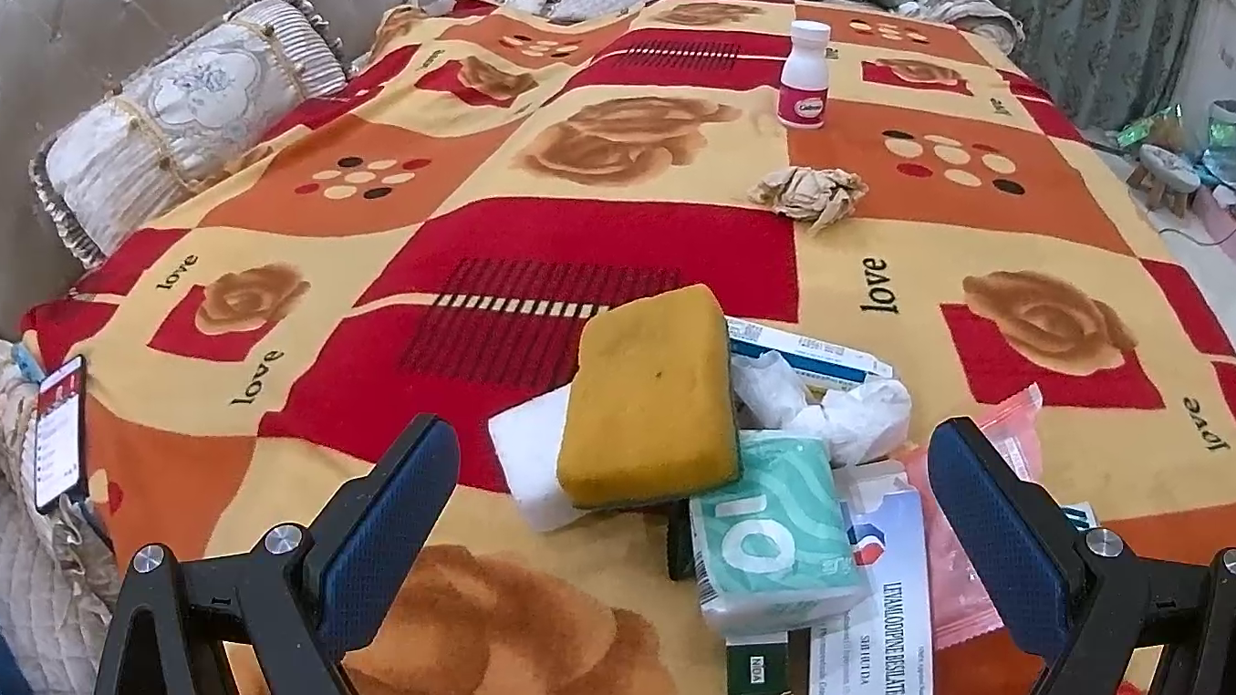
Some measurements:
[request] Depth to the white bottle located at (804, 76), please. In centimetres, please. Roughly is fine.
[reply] I'd estimate 52cm.
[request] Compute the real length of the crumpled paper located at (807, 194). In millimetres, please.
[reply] I make the crumpled paper located at (807, 194) about 68mm.
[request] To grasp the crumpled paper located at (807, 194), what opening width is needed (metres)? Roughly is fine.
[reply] It measures about 0.04m.
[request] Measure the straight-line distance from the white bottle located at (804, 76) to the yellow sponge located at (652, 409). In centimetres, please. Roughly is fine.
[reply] roughly 42cm
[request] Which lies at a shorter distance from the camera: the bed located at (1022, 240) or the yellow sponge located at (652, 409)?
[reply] The yellow sponge is in front.
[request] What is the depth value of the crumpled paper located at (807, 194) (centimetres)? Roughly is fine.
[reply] The depth is 40cm.
